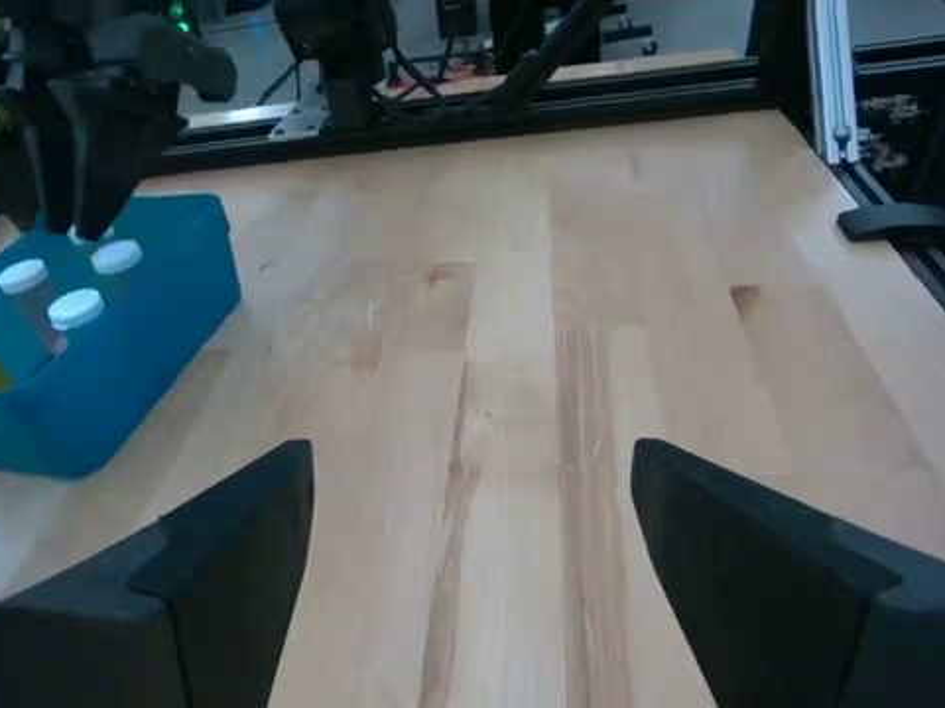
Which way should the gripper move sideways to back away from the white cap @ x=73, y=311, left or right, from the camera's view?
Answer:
Right.
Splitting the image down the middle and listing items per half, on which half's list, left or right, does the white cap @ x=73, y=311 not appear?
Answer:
Right.
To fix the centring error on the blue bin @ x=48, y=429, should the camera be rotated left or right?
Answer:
Left.
